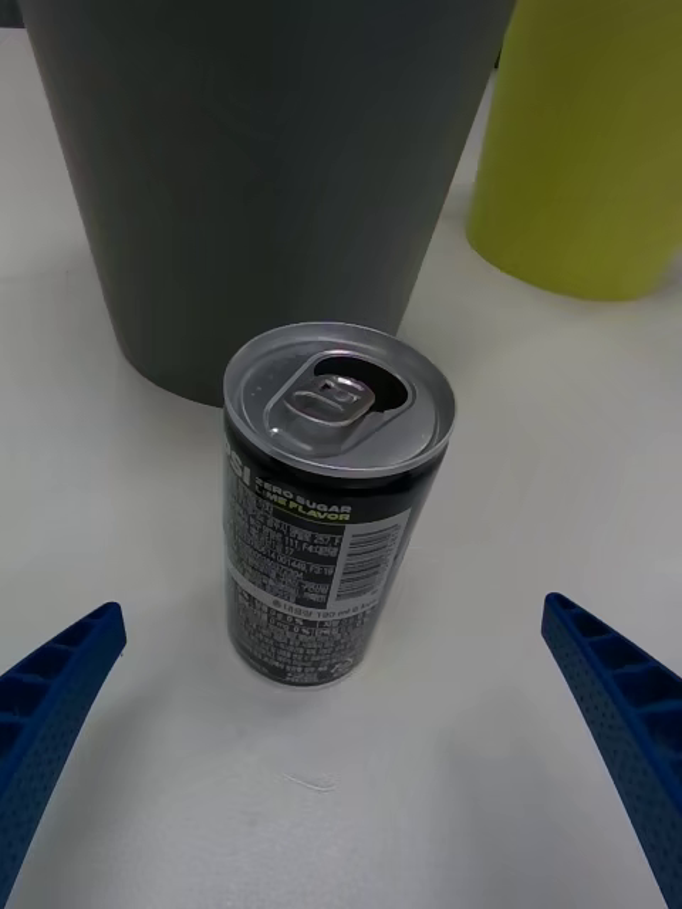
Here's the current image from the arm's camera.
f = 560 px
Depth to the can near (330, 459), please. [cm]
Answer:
11.3 cm, roughly.
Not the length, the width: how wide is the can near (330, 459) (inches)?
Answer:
About 1.9 in.
